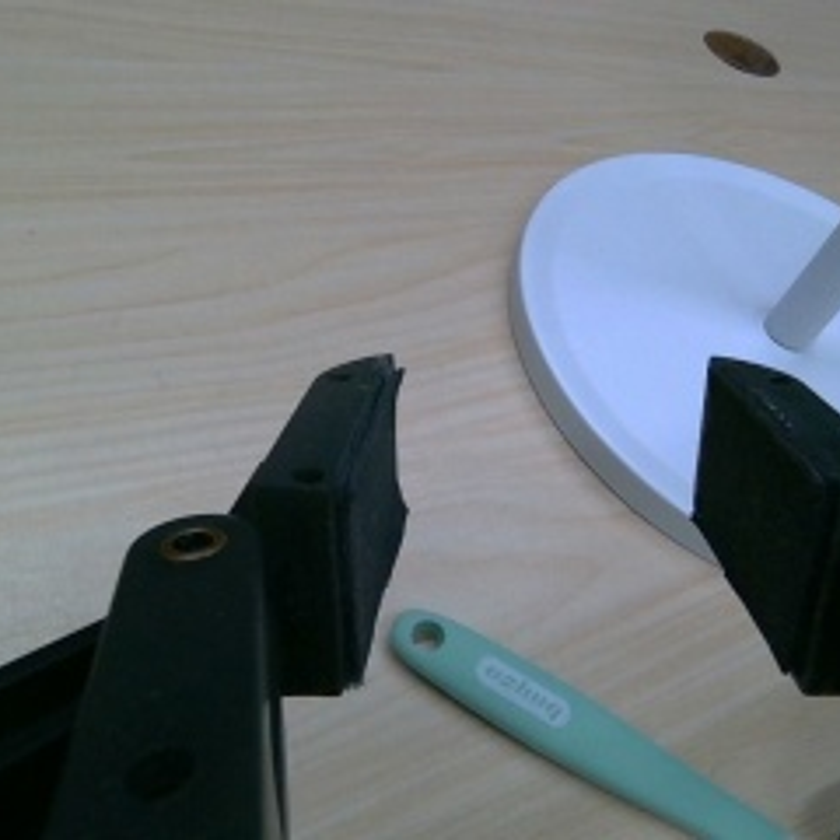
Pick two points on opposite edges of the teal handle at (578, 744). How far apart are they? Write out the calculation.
Actual size ≈ 1.5 cm
Edge pixels: (566, 766), (601, 709)
Size in the image = √((601 − 566)² + (766 − 709)²) = 67 px
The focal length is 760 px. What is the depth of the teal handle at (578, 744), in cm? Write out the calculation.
Depth = focal length × actual size ÷ size in the image = 760 × 1.5 ÷ 67 = 17.0 cm
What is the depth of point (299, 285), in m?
0.247
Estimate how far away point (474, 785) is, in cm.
17.2
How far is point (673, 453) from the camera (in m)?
0.233
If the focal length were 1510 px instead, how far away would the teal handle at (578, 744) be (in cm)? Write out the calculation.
Depth = focal length × actual size ÷ size in the image = 1510 × 1.5 ÷ 67 = 33.8 cm
